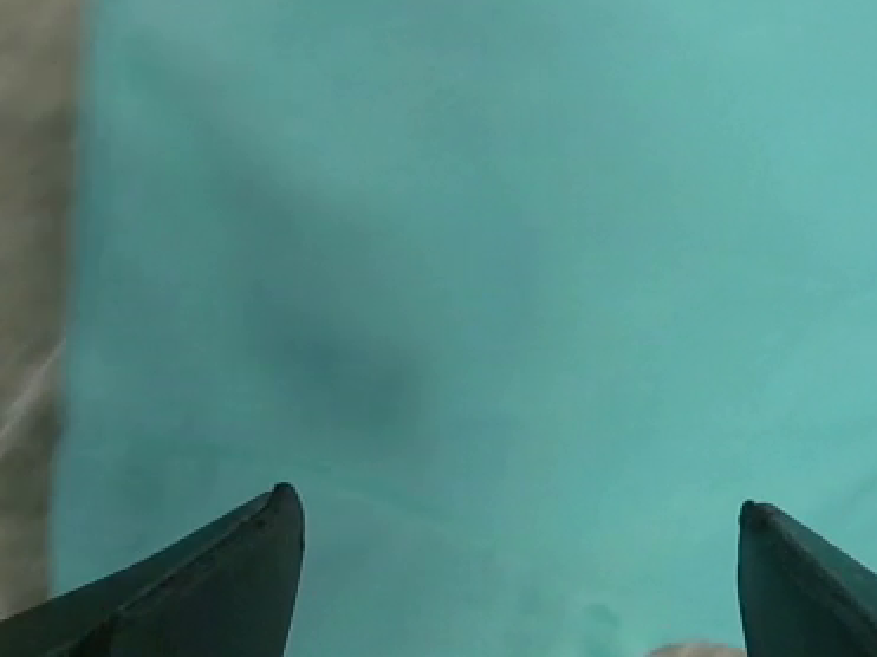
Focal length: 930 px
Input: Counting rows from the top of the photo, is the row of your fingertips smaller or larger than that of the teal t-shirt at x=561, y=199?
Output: larger
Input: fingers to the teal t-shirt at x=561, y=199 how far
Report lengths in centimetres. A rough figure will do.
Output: roughly 12 centimetres
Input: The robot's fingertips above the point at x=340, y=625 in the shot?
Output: yes
